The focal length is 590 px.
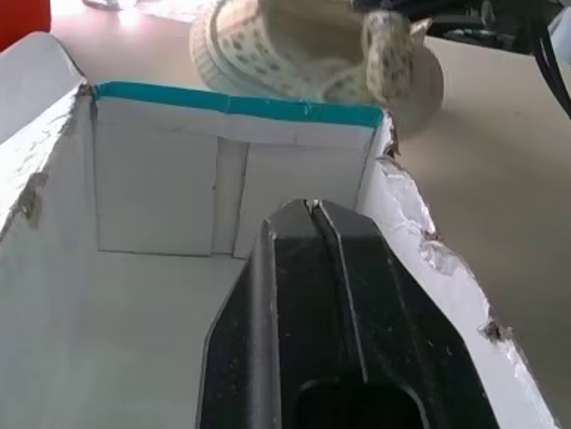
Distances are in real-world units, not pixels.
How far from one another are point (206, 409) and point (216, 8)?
0.296 metres

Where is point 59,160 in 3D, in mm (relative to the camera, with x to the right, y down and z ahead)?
(-70, -17, 179)

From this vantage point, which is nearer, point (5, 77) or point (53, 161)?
point (53, 161)

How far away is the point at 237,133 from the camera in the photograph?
230 mm

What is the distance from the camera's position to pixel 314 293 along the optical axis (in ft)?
0.219

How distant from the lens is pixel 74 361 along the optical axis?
0.221 m

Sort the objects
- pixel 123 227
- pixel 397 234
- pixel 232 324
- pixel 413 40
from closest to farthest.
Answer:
pixel 232 324
pixel 397 234
pixel 123 227
pixel 413 40

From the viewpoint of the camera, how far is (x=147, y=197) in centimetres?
23.9

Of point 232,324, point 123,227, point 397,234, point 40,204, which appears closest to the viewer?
point 232,324

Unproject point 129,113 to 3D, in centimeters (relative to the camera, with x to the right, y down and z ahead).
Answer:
(-5.9, -3.9, 21.8)

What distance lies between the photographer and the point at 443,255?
16.5 centimetres

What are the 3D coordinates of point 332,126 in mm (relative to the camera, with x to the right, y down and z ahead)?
(19, -35, 234)

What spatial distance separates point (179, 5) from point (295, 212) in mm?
583

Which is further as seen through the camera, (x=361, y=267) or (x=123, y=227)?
(x=123, y=227)

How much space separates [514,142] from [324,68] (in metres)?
0.209

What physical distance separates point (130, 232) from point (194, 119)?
5.9 centimetres

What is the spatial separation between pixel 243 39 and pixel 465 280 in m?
0.201

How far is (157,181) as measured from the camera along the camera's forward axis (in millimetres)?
235

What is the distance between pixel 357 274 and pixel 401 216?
0.427 feet

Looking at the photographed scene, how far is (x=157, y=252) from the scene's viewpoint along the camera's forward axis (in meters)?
0.254

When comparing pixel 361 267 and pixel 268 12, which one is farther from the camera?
pixel 268 12

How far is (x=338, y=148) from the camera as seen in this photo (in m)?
0.238

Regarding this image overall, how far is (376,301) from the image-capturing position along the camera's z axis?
0.066m
